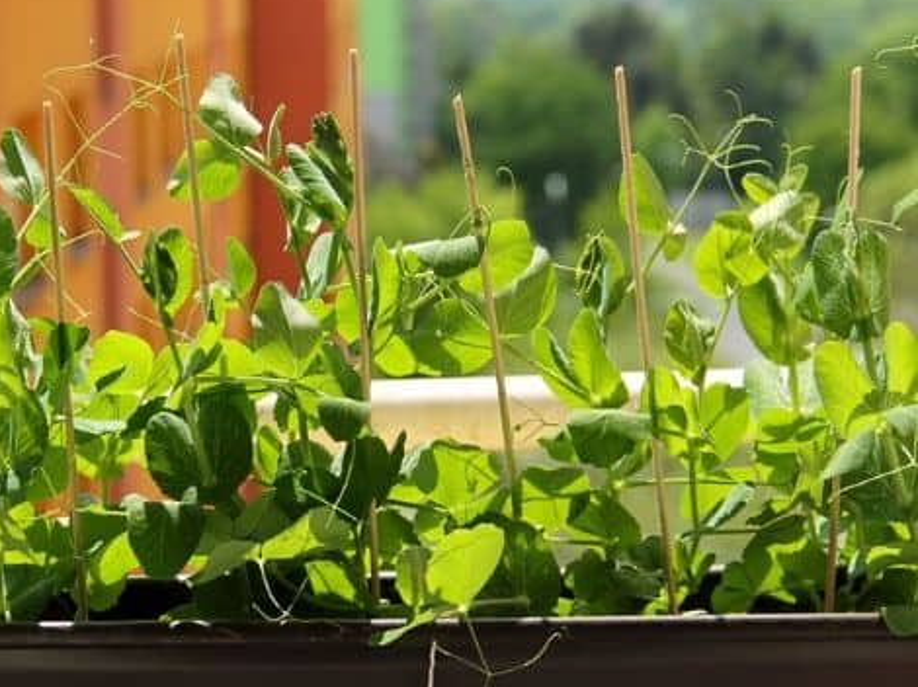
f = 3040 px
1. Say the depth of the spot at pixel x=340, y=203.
~1.37 m.
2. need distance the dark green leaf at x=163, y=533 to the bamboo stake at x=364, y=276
~0.15 m.
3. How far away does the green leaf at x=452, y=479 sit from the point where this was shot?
~1.43 m.
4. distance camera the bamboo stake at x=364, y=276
~1.37 m.
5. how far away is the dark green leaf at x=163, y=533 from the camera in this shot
~1.36 m.
